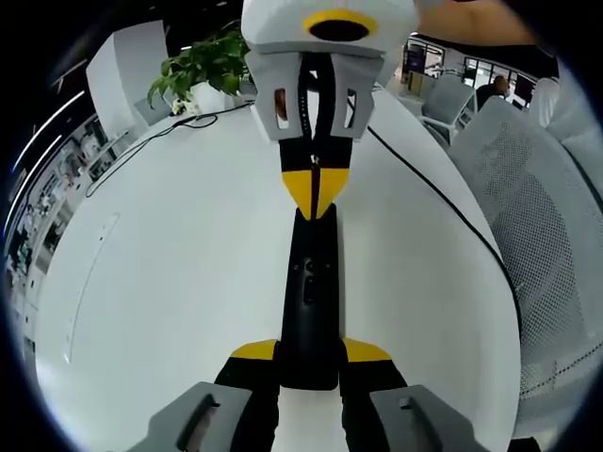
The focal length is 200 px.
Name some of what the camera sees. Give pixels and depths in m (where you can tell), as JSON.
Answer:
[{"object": "long black remote control", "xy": [311, 282], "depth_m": 0.152}, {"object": "grey mesh chair", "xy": [546, 235]}, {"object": "potted plant", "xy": [203, 66]}, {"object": "white table", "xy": [170, 282], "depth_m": 0.161}, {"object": "black cable", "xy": [447, 201]}]

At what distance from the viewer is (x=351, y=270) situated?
16.3 cm

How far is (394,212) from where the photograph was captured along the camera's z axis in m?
0.200

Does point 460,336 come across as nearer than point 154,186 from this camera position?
Yes

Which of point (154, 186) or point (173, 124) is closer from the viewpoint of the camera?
point (154, 186)

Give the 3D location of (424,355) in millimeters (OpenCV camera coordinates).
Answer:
(85, 87, 115)

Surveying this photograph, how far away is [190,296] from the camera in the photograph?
15.4cm

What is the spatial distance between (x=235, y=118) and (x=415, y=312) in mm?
565

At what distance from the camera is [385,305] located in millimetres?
143

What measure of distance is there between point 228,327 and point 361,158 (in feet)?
0.862

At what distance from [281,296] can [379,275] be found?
8.2cm

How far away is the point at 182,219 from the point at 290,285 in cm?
17.0

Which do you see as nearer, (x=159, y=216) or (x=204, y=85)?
(x=159, y=216)

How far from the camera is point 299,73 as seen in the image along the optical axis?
0.089 m

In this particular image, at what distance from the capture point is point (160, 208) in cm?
23.3

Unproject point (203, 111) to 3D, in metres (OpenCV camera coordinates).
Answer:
(-0.384, -0.456, 0.513)

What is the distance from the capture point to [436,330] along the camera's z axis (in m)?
0.125

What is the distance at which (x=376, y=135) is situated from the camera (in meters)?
0.309
